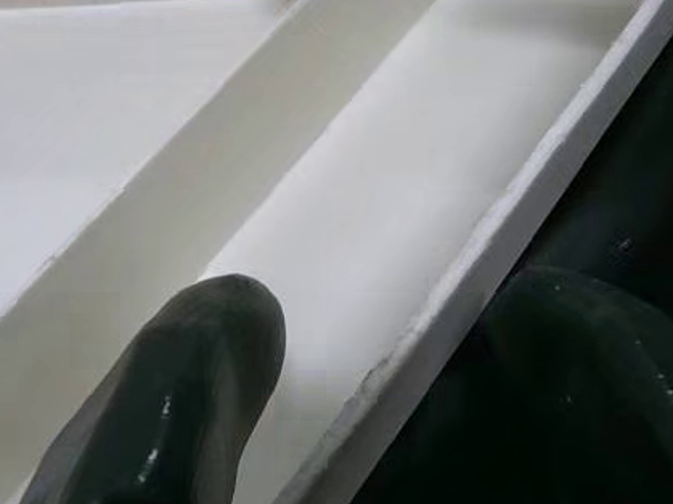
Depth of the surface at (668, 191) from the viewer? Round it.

approx. 0.12 m

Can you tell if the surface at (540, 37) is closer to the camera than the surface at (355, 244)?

no

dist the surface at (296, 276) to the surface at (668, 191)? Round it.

approx. 0.07 m

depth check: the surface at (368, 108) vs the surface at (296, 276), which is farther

the surface at (368, 108)

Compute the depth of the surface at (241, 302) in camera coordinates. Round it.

approx. 0.08 m

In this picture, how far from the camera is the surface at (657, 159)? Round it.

approx. 0.13 m

